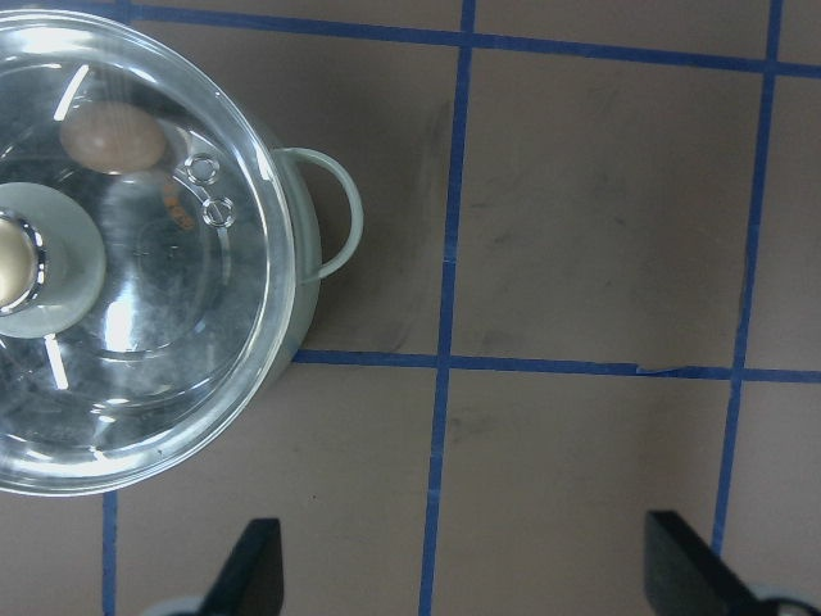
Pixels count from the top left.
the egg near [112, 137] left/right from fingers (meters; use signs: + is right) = -0.19
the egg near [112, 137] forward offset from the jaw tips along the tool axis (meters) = 0.20
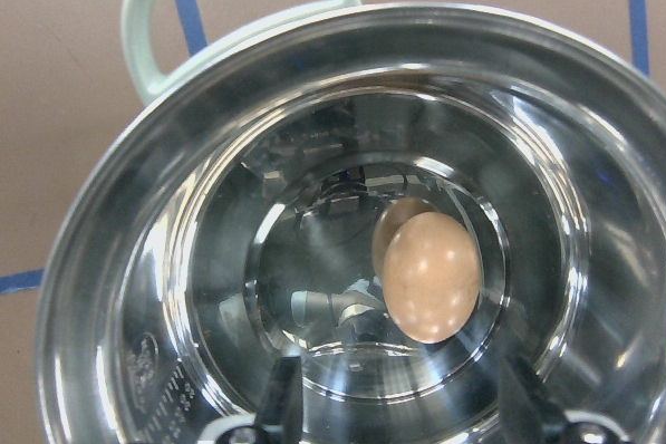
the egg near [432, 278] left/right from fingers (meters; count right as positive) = +0.02
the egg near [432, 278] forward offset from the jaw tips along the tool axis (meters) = 0.07
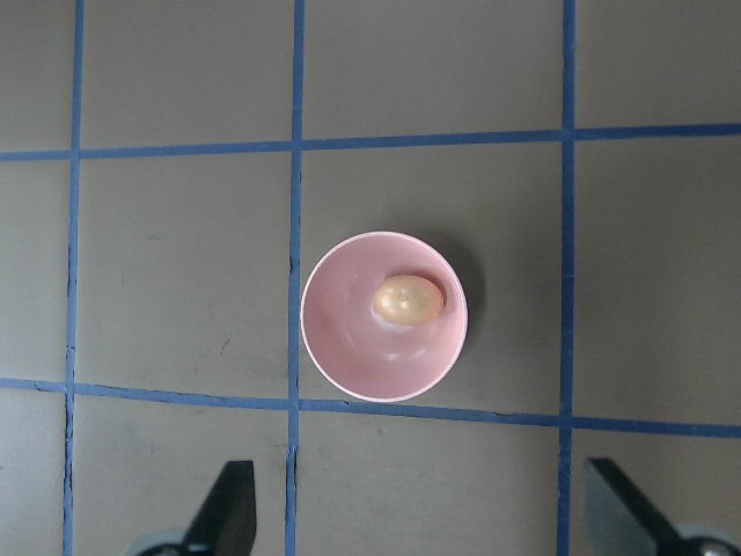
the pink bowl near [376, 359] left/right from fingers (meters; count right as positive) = -0.01
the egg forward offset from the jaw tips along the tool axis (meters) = 0.28
